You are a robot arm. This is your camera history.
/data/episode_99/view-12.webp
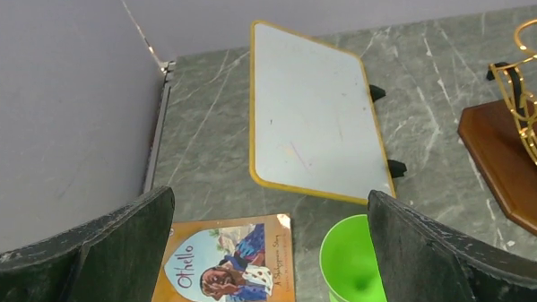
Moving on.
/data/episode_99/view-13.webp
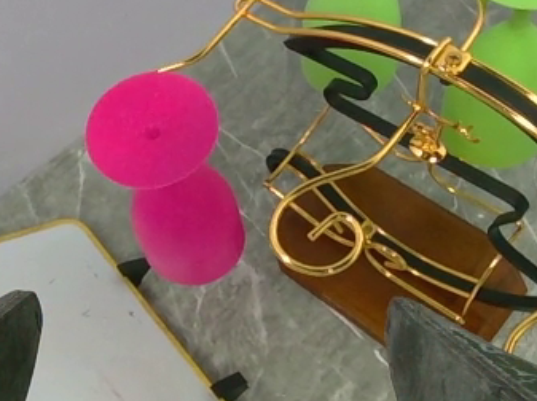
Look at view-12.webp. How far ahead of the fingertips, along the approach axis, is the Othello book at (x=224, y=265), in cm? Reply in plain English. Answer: Roughly 11.2 centimetres.
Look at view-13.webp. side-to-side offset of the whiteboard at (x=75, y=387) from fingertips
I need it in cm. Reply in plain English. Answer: Best guess: 11.4 centimetres to the left.
